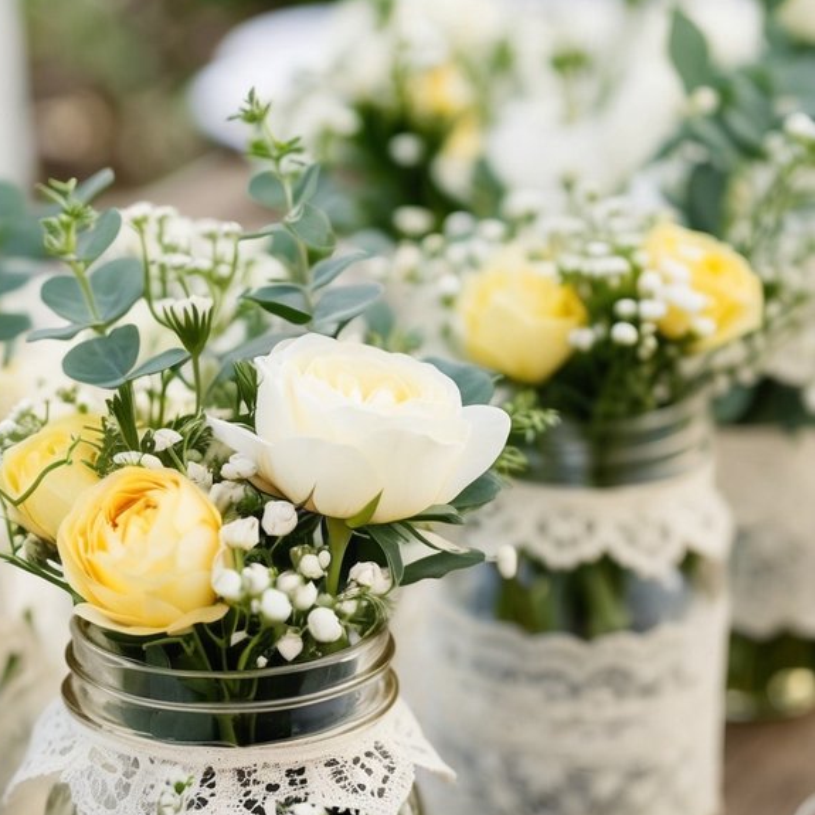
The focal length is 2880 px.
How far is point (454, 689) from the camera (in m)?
0.920
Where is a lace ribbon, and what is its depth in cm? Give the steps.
Position in the image: (230, 776)
Endpoints: (13, 783), (450, 771)
Size in pixels = sqrt((450 - 13)**2 + (783 - 771)**2) = 437 px
Physical size ~ 11.1 cm
Depth = focal length * physical size / size in pixels = 2880 * 11.1 / 437 = 73.2 cm
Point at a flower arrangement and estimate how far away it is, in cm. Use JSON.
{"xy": [228, 736], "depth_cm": 72.3}
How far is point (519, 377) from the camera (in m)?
0.847
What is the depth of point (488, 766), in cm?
91.8
